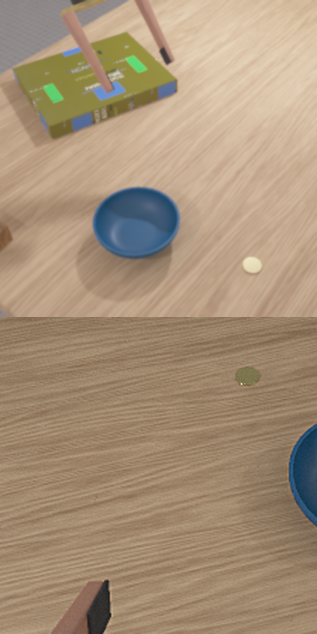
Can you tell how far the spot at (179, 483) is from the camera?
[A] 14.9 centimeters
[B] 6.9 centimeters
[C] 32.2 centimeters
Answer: [C] 32.2 centimeters
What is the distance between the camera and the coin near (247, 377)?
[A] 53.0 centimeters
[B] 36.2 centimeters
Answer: [B] 36.2 centimeters
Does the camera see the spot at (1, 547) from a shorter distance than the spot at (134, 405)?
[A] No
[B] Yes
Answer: [B] Yes
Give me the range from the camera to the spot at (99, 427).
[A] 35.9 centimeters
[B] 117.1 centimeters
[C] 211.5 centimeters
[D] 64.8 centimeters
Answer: [A] 35.9 centimeters
